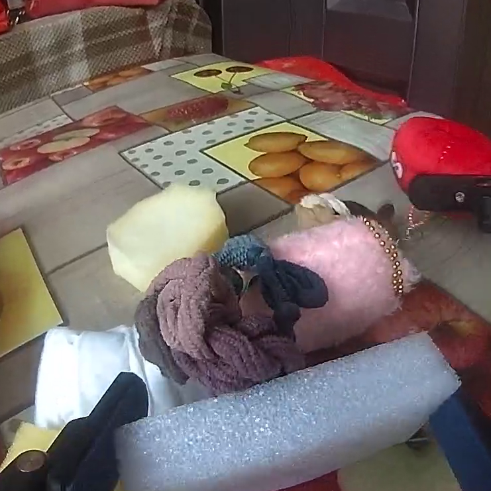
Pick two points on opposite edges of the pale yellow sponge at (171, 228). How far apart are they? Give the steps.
Physical size ≈ 6.6 cm
Edge pixels: (111, 264), (217, 202)
Size in the image = sqrt((217 - 111)^2 + (264 - 202)^2) = 123 px
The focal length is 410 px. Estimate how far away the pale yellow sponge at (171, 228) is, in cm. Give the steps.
Distance from the camera = focal length * physical size / size in the image = 410 * 6.6 / 123 = 22.0 cm
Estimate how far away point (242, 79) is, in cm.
49.4
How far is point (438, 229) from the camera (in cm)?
24.7
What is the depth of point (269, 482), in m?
0.090
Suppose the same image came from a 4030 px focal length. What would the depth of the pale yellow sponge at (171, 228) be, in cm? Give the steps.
Distance from the camera = focal length * physical size / size in the image = 4030 * 6.6 / 123 = 216.2 cm
